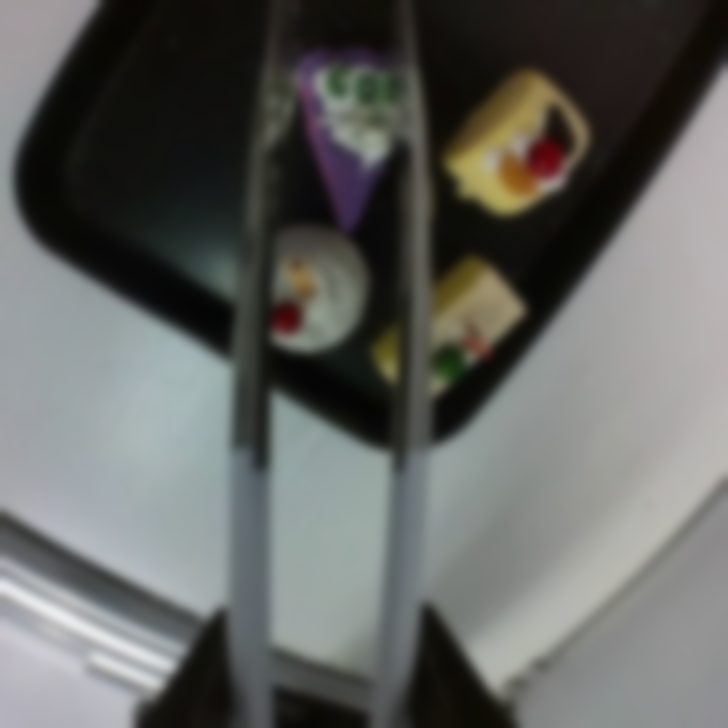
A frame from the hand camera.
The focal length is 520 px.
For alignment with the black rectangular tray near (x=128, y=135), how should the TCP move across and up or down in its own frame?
9 cm to the left / 9 cm up

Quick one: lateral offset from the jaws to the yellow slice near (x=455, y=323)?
5 cm to the right

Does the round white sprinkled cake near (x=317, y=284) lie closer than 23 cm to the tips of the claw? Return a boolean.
true

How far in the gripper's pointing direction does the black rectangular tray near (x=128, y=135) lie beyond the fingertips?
17 cm

